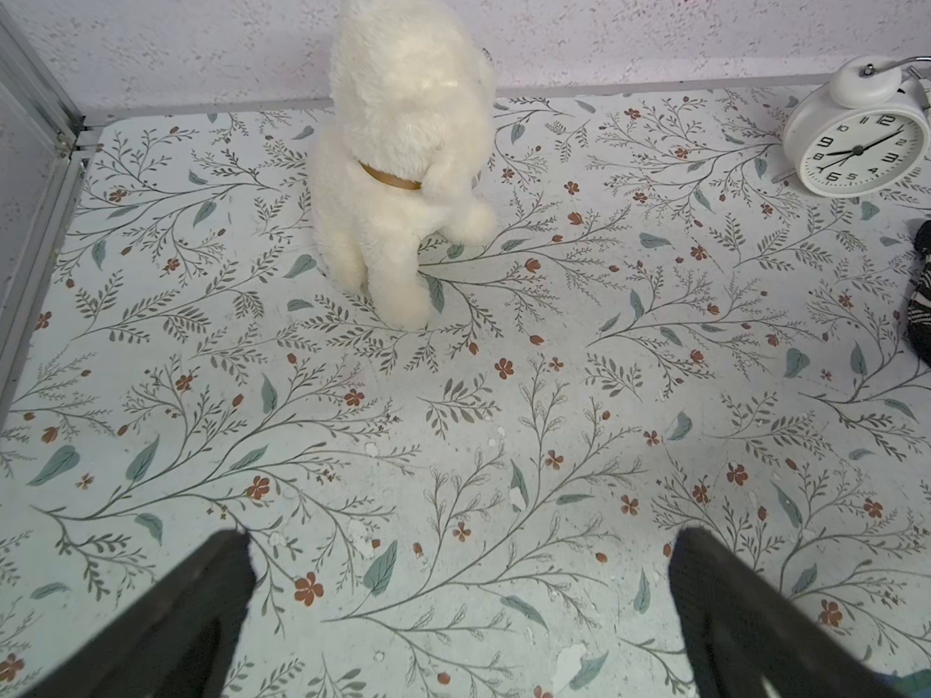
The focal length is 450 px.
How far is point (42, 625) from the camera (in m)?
0.287
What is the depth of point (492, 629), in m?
0.301
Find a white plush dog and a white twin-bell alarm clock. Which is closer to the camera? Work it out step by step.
White plush dog: pixel (397, 159), depth: about 28.6 cm
White twin-bell alarm clock: pixel (858, 128), depth: about 43.4 cm
Compare the depths: 28.6 < 43.4
Closer to the camera: white plush dog
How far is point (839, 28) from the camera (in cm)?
58.2
